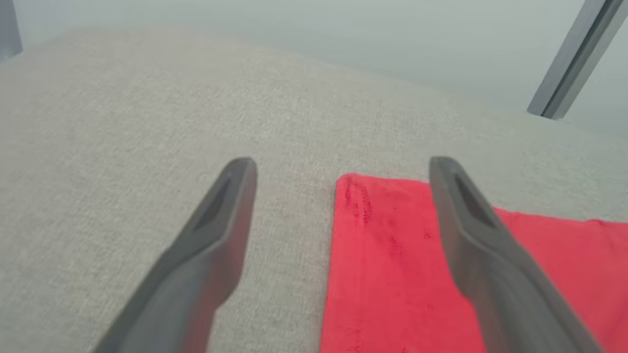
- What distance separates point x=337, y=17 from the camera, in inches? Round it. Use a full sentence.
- The distance between the camera and point x=337, y=17 comes out to 25 inches.
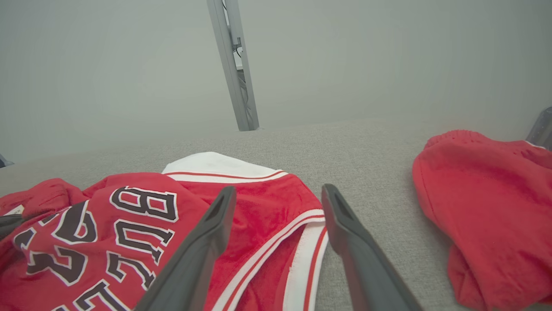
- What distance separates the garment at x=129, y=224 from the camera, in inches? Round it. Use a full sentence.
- The distance between the camera and the garment at x=129, y=224 comes out to 7 inches.
